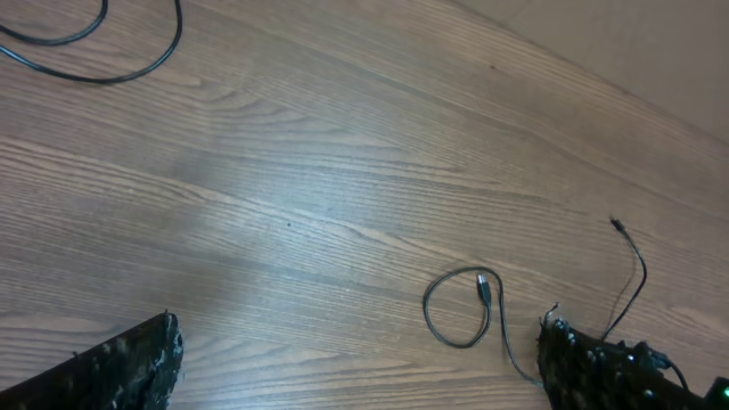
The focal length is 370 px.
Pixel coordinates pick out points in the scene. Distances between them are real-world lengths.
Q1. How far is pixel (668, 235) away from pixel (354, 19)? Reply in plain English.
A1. As the crow flies, pixel (668, 235) to pixel (354, 19) is 28.1 in.

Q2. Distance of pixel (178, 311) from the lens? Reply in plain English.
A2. In this image, the depth of pixel (178, 311) is roughly 16.0 in.

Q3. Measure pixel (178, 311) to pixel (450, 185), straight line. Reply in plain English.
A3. In the real scene, pixel (178, 311) and pixel (450, 185) are separated by 15.3 in, point to point.

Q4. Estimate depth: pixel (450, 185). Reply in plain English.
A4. The range from the camera to pixel (450, 185) is 21.4 in.

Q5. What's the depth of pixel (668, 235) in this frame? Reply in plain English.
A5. The depth of pixel (668, 235) is 28.2 in.

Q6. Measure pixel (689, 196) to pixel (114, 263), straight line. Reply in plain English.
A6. Going straight from pixel (689, 196) to pixel (114, 263) covers 39.4 in.

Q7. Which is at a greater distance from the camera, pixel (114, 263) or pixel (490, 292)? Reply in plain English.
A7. Of the pair pixel (114, 263) and pixel (490, 292), the one farther out is pixel (490, 292).

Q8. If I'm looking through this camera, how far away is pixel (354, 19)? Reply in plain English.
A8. Pixel (354, 19) has a depth from the camera of 20.0 in.

